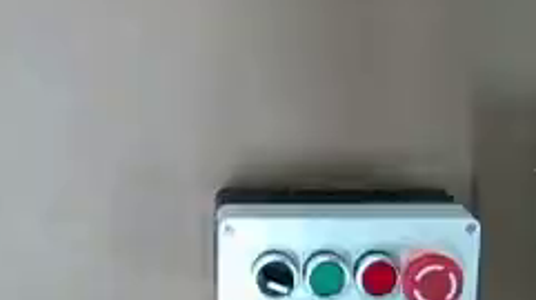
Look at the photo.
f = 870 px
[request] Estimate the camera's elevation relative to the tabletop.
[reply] ~0.601 m
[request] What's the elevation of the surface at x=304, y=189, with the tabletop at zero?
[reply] ~0.000 m
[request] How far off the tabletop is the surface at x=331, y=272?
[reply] ~0.076 m
